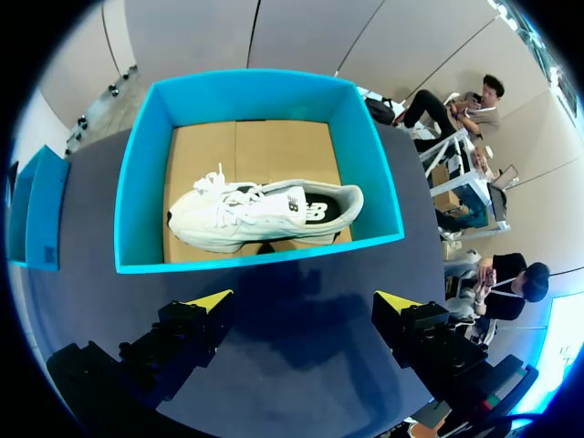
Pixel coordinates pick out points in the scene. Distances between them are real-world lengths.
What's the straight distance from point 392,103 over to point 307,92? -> Close to 1.956 m.
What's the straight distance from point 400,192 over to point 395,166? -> Close to 0.077 m.
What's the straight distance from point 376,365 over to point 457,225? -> Close to 1.474 m.
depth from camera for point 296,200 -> Roughly 0.249 m from the viewpoint.
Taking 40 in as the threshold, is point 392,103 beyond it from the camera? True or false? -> True
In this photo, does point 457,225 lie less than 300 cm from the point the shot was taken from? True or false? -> True
